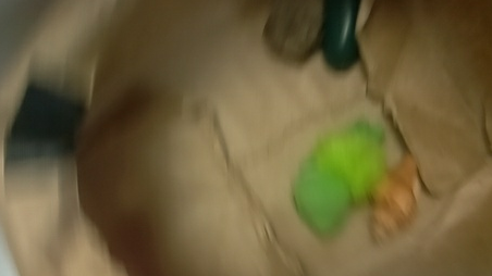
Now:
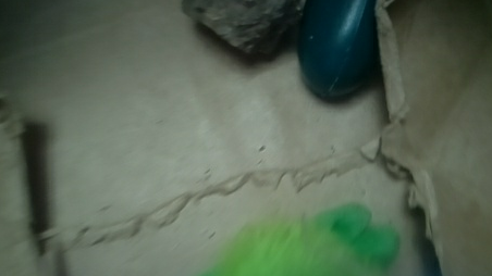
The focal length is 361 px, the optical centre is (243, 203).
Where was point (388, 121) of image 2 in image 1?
[368, 75]
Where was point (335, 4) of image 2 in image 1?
[337, 31]
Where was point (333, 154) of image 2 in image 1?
[346, 97]
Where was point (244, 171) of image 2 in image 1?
[307, 114]
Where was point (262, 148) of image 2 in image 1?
[313, 102]
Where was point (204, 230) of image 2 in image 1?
[296, 145]
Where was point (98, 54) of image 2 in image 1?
[226, 73]
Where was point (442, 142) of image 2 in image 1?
[395, 80]
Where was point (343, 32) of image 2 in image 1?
[342, 43]
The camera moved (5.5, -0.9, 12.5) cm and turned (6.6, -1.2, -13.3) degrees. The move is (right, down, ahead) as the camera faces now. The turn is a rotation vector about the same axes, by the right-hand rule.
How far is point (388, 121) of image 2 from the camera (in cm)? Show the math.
In image 1: (368, 75)
Lens distortion: small
With the camera's turn undone = (368, 75) rotated by (-6.6, 1.2, 13.3) degrees = (394, 151)
Disparity in y = 151 − 121 = 30 px
Pixels from centre = 151 − 203 = -52 px
Depth = (focal length × move down − pixels from centre × move ahead) ÷ disparity = (361 × (-0.9) − (-52) × 12.5) ÷ 30 = (-324.9 − (-650)) ÷ 30 = 325.1 ÷ 30 = 10.8 cm
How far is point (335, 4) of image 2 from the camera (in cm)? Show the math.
In image 1: (337, 31)
Lens distortion: too large to triangulate
Estimated depth ≈ 9.1 cm
